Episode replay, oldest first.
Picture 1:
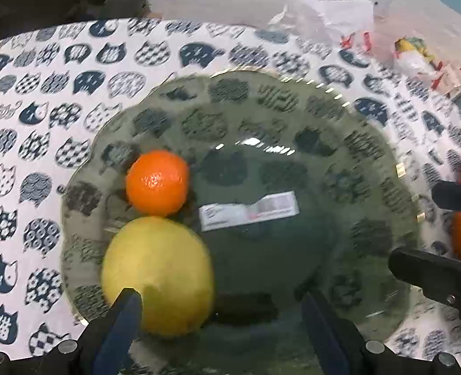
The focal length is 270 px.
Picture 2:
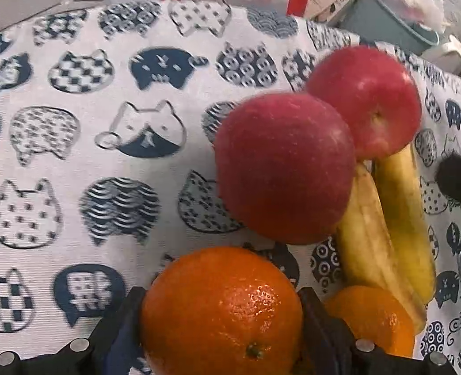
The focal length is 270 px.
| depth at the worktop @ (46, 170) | 11.8 cm |
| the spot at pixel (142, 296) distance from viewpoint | 9.7 cm |
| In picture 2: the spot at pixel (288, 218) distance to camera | 10.0 cm |
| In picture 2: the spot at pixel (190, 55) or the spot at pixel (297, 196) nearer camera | the spot at pixel (297, 196) |
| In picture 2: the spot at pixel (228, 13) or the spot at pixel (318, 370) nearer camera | the spot at pixel (318, 370) |
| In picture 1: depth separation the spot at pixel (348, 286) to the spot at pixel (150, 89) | 8.2 cm |
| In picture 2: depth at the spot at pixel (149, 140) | 14.4 cm |
